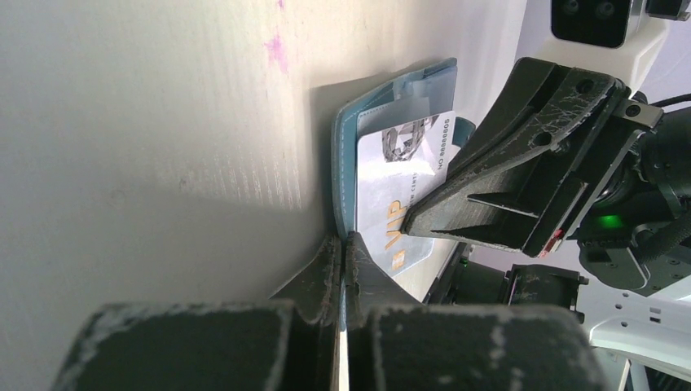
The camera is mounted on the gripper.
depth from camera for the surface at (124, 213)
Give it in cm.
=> 7.0 cm
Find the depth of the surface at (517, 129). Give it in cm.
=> 18.1 cm
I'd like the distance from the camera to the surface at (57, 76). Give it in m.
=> 0.056 m
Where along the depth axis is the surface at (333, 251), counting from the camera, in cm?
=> 11.9 cm
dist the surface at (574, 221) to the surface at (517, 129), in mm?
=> 61 mm
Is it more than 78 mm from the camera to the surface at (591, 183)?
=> Yep
